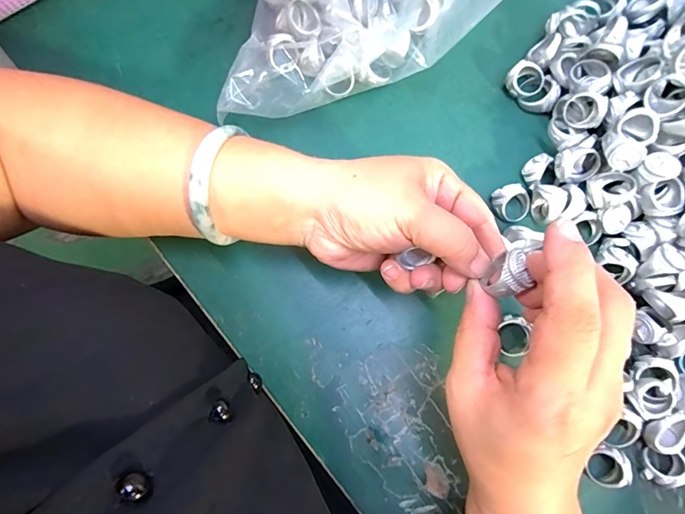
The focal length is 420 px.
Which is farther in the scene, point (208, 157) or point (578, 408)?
point (208, 157)

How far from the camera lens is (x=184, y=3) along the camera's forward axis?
1.052 feet

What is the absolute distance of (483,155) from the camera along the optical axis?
30.7cm

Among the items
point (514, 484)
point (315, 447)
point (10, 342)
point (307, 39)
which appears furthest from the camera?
point (307, 39)

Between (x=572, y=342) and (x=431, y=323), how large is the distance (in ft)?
0.433

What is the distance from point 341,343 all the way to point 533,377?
0.137 m

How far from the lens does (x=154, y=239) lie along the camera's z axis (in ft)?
0.903

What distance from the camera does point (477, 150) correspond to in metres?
0.308

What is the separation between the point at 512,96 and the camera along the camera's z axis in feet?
1.013

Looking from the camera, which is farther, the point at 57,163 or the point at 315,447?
the point at 315,447

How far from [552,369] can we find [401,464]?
0.142 meters

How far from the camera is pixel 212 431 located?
0.178 metres

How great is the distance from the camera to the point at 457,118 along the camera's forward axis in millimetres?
313

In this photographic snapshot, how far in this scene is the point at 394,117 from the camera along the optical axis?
0.313 meters

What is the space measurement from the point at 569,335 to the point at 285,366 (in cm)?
17.5

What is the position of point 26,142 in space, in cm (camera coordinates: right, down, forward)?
(-16.4, -5.9, 21.9)

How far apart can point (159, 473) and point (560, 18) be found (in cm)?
36.6

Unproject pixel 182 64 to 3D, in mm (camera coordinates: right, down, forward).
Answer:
(-118, -142, 313)

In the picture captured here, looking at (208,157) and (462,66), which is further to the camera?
(462,66)

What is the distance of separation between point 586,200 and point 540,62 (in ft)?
0.350

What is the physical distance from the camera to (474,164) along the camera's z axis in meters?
0.305

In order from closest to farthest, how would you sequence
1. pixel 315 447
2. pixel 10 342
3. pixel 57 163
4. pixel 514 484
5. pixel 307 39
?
pixel 10 342 < pixel 514 484 < pixel 57 163 < pixel 315 447 < pixel 307 39

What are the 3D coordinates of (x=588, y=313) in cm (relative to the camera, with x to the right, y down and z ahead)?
(9.0, 2.0, 15.4)
